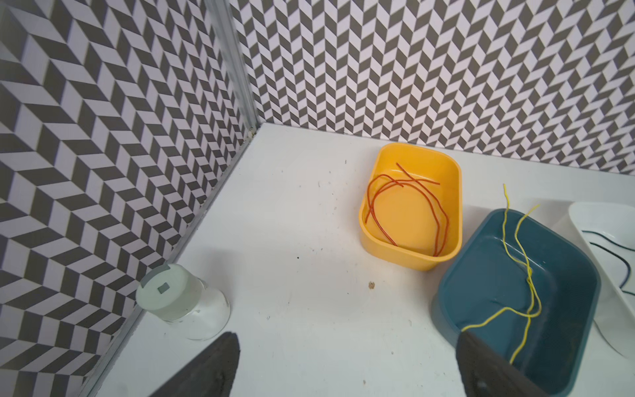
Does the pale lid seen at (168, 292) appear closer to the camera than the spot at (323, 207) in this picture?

yes

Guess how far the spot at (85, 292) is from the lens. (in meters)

roughly 0.310 m

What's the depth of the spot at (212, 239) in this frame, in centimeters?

roughly 40.6 cm

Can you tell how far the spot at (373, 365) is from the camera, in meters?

roughly 0.306 m

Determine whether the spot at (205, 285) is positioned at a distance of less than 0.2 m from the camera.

no

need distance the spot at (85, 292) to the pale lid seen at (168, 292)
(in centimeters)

roughly 18.1 cm

